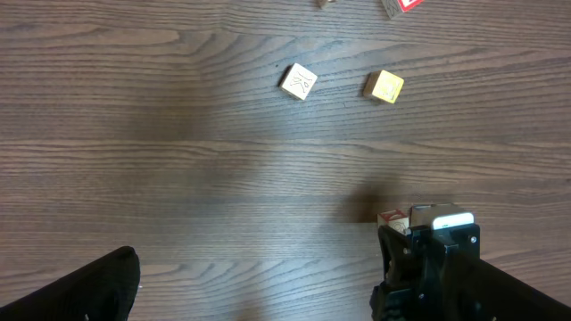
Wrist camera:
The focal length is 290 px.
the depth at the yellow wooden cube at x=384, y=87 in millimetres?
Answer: Around 327 millimetres
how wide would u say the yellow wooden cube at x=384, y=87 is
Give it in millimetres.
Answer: Around 39 millimetres
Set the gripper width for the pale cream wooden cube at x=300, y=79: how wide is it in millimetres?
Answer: Around 30 millimetres
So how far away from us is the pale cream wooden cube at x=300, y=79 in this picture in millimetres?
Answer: Around 315 millimetres
